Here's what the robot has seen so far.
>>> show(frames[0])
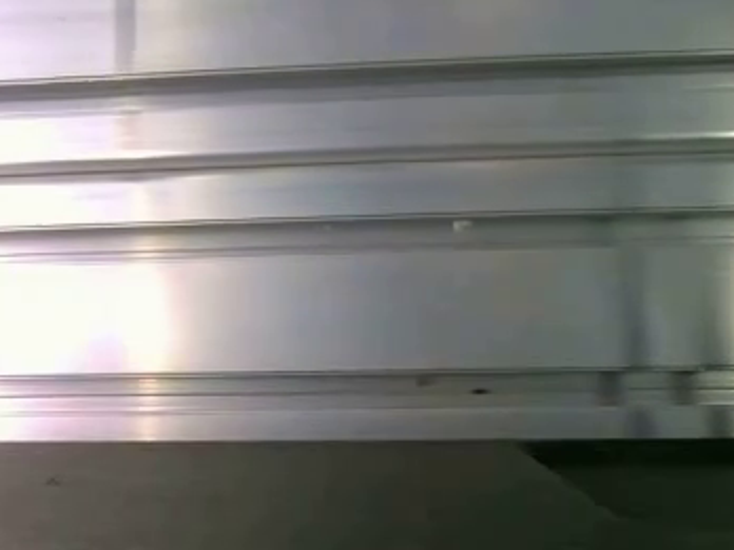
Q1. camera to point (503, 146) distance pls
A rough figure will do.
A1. Roughly 212 mm

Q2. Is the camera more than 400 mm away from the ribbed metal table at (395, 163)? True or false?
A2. False

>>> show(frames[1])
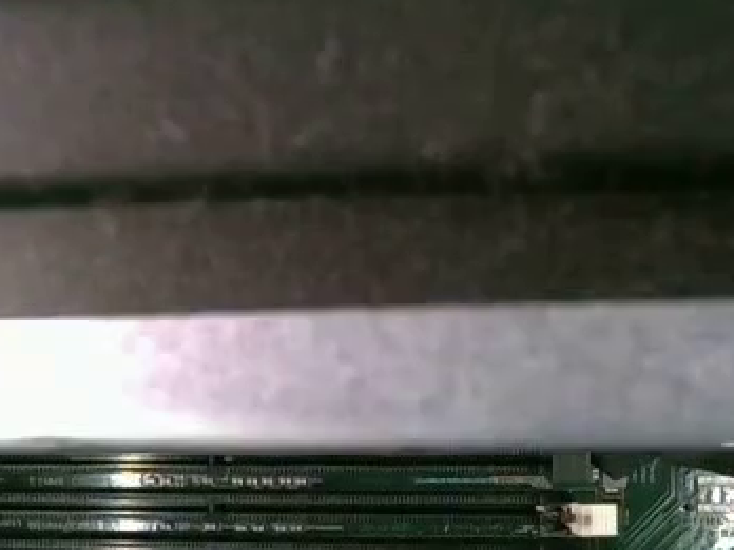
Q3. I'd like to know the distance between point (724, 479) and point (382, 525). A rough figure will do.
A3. Roughly 73 mm

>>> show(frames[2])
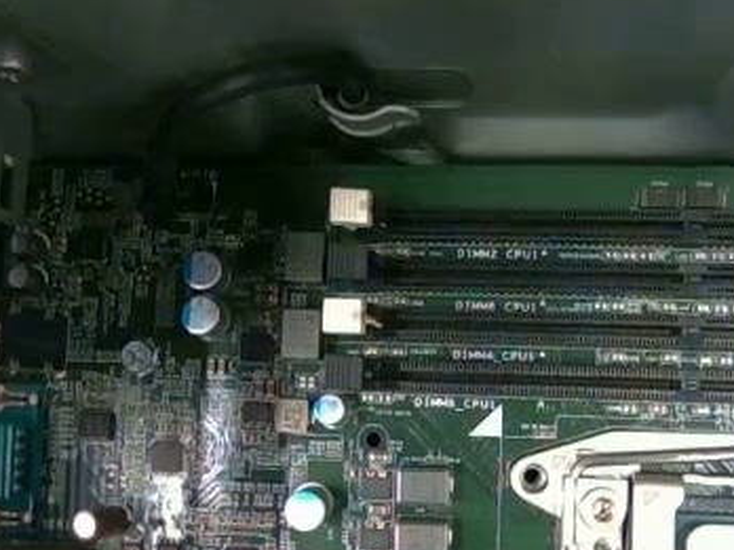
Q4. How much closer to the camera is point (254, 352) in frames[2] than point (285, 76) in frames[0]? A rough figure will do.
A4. 52 mm

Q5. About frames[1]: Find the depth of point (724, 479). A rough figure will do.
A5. Roughly 170 mm

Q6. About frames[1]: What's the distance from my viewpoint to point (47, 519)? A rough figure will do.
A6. Roughly 176 mm

